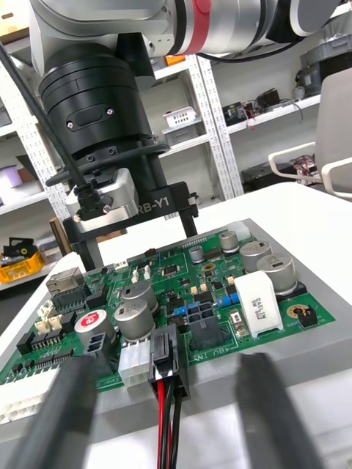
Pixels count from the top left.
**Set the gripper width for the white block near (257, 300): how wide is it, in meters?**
About 0.016 m.

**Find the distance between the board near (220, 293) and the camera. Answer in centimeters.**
About 17.7 cm.

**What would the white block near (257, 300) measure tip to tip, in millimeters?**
About 28 mm.

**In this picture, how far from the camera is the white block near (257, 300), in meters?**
About 0.128 m.

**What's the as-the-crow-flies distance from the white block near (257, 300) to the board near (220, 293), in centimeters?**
About 5.1 cm.

